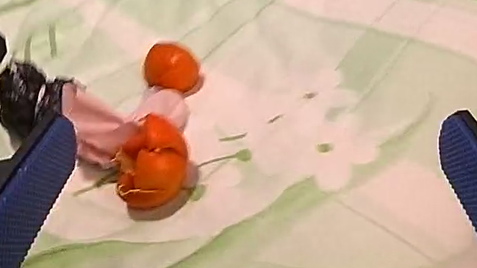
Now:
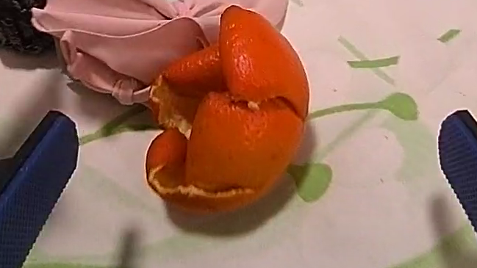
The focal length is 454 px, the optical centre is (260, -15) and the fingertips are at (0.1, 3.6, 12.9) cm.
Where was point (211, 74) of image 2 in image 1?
[142, 143]
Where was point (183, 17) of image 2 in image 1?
[130, 122]
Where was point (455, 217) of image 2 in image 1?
[268, 200]
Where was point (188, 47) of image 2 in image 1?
[133, 135]
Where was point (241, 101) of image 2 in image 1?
[152, 149]
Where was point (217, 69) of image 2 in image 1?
[143, 141]
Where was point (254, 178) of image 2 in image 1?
[163, 184]
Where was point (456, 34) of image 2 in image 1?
[280, 117]
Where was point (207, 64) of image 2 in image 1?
[140, 140]
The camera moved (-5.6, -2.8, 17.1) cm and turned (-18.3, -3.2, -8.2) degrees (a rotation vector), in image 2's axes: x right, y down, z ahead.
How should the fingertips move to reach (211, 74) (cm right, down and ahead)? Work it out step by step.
Same point in image 1: (142, 143)
Lens distortion: too large to triangulate
Depth by eye ≈ 13.7 cm
Right of the camera = (x − centre x) × depth ÷ focal length = (211 − 260) × 13.7 ÷ 454 = -1.5 cm
Down from the camera = (y − centre y) × depth ÷ focal length = (74 − (-15)) × 13.7 ÷ 454 = 2.7 cm
From the fingertips = (right, down, depth) − fingertips = (-1.5, 2.7, 13.7) − (0.1, 3.6, 12.9) = (-1.6, -0.9, 0.8) cm
If I closed now, would that point be between the fingertips? maybe
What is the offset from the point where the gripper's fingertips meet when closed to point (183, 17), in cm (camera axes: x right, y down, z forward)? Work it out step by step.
Same point in image 1: (130, 122)
Lens distortion: too large to triangulate
Depth by eye ≈ 15.2 cm
Right of the camera = (x − centre x) × depth ÷ focal length = (183 − 260) × 15.2 ÷ 454 = -2.6 cm
Down from the camera = (y − centre y) × depth ÷ focal length = (17 − (-15)) × 15.2 ÷ 454 = 1.1 cm
From the fingertips = (right, down, depth) − fingertips = (-2.6, 1.1, 15.2) − (0.1, 3.6, 12.9) = (-2.7, -2.5, 2.3) cm
If I closed now, would that point be between the fingertips? no
